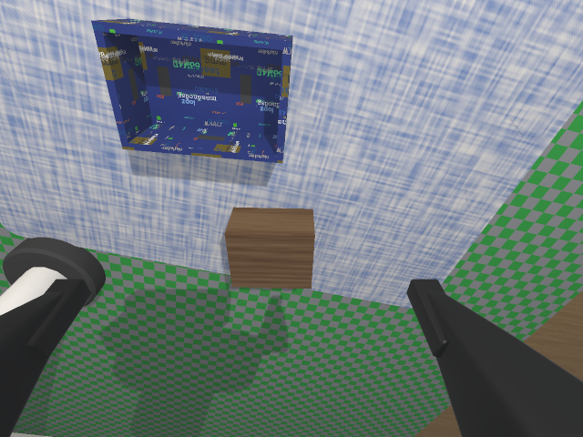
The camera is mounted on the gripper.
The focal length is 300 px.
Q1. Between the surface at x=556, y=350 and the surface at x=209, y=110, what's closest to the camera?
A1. surface at x=209, y=110

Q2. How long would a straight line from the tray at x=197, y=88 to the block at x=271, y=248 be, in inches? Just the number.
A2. 5.3

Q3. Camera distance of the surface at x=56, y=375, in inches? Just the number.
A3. 18.3

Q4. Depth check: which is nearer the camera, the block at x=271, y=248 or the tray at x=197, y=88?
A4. tray

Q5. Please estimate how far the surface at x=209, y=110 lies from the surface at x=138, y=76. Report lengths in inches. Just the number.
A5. 2.0

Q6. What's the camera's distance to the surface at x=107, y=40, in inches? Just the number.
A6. 6.6

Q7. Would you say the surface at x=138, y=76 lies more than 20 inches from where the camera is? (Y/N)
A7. N

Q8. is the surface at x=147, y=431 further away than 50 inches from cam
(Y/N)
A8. N

